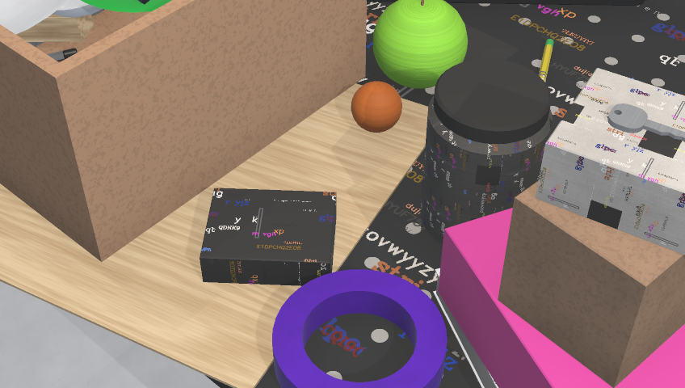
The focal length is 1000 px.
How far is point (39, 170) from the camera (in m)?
0.727
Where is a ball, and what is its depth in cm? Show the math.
Position in the image: (376, 107)
Opposite edges: (376, 81), (376, 132)
Size in the image = 132 - 81 = 51 px
Physical size ≈ 4.2 cm
Distance = focal length × physical size / size in the image = 1000 × 4.2 / 51 = 82.4 cm
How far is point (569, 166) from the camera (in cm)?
51.3
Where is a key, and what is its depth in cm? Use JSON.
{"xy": [639, 121], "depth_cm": 51.8}
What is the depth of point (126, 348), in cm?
150.9
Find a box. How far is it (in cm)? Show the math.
Position in the image: (268, 237)
Opposite edges: (204, 234), (333, 239)
Size in the image = √((333 - 204)² + (239 - 234)²) = 129 px
Physical size ≈ 9.3 cm
Distance = focal length × physical size / size in the image = 1000 × 9.3 / 129 = 72.1 cm
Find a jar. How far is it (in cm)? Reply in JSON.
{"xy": [482, 141], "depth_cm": 66.9}
